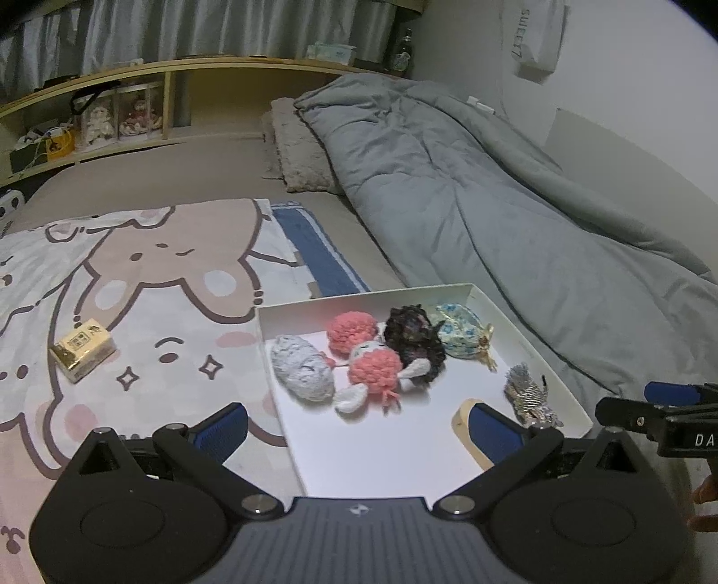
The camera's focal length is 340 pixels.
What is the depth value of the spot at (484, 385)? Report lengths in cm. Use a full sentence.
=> From the viewpoint of this photo, the spot at (484, 385) is 39.4 centimeters away.
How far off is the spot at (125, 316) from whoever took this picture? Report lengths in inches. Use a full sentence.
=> Looking through the camera, the spot at (125, 316) is about 14.2 inches away.
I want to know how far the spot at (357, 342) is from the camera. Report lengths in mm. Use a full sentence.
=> The camera is separated from the spot at (357, 342) by 365 millimeters.
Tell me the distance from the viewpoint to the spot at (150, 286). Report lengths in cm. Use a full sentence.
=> The z-distance from the camera to the spot at (150, 286) is 41.0 centimeters.
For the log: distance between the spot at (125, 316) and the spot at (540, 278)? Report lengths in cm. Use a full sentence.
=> A straight line from the spot at (125, 316) to the spot at (540, 278) would be 56.5 centimeters long.
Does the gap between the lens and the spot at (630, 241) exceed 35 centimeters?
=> yep
